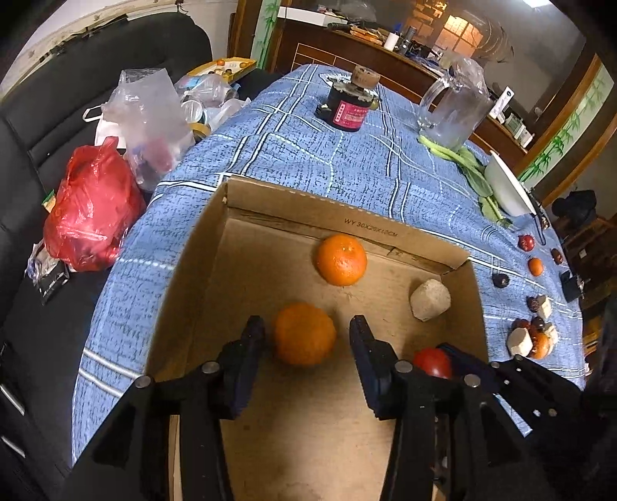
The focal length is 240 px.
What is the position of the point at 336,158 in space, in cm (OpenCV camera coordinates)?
(2.9, -10.1, 22.0)

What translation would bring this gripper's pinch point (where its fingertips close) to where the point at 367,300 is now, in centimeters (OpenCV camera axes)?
(4.3, -0.6, 3.2)

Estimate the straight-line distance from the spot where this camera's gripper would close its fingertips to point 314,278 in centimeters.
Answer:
3.6

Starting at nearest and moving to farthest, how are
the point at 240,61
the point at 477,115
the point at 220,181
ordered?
the point at 220,181 → the point at 477,115 → the point at 240,61

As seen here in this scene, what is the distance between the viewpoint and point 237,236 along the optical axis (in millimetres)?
157

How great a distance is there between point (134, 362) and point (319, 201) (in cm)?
14.8

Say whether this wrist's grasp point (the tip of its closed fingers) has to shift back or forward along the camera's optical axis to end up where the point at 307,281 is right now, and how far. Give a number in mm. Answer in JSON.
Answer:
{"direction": "forward", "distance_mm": 26}

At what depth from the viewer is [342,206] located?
5.70 inches

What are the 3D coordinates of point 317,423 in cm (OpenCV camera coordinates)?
(0.6, 9.6, 11.4)

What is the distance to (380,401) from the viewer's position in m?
0.065

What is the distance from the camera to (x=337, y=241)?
5.80 inches

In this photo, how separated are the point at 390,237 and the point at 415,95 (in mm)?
860

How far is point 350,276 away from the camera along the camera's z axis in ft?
0.478

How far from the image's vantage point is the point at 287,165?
196 millimetres

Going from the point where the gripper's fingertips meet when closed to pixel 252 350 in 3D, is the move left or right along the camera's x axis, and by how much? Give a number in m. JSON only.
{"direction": "left", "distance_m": 0.023}

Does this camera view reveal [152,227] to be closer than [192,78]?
Yes

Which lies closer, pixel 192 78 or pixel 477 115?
pixel 477 115

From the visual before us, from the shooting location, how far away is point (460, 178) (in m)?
0.317

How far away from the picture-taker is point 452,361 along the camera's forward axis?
0.130m

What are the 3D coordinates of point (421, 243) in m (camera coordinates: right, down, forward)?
(0.087, -0.012, 0.166)

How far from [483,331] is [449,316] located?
3.7 cm

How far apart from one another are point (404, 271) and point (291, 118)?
20.6 centimetres

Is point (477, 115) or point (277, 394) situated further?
point (477, 115)

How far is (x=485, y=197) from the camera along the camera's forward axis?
1.035 feet

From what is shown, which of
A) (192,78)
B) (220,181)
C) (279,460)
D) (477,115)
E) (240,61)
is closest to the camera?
(279,460)

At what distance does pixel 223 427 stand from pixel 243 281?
0.089m

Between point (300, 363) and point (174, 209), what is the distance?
0.138m
